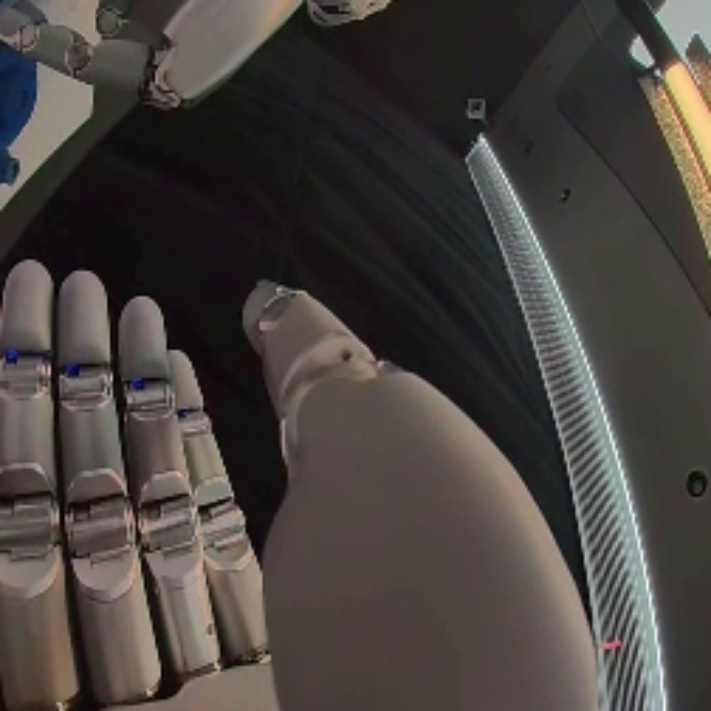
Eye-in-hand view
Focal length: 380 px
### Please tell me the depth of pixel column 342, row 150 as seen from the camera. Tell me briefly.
The distance between the lens and pixel column 342, row 150 is 61.7in.

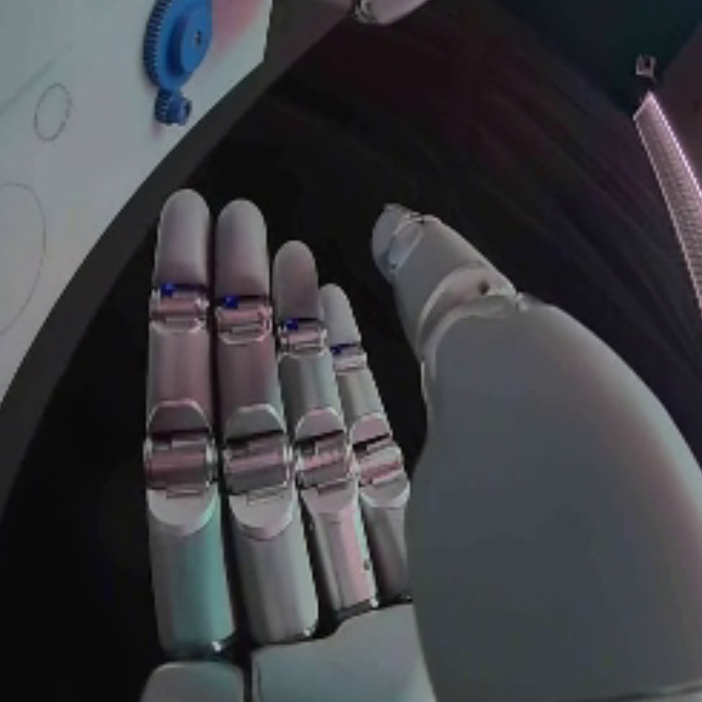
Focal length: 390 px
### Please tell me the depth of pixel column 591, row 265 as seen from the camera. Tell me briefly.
The distance between the lens and pixel column 591, row 265 is 45.5in.

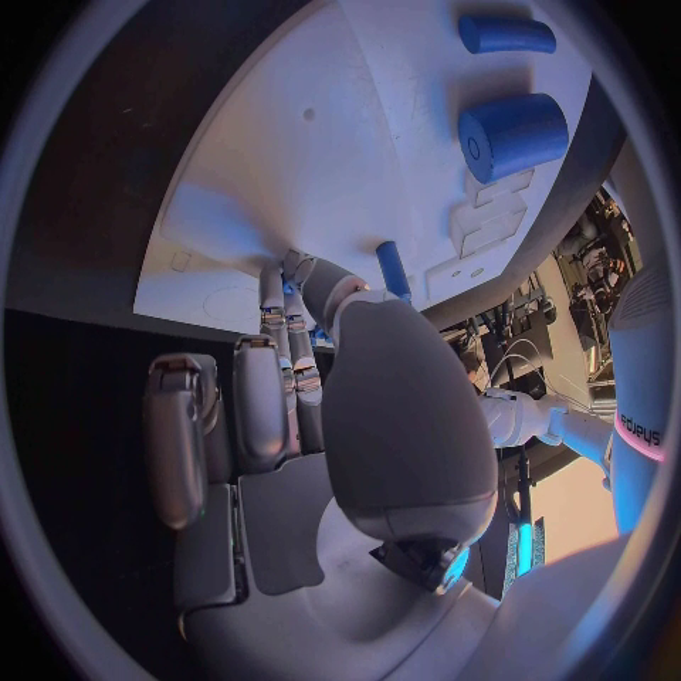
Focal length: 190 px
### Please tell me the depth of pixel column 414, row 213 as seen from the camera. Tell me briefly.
The distance between the lens and pixel column 414, row 213 is 4.9in.

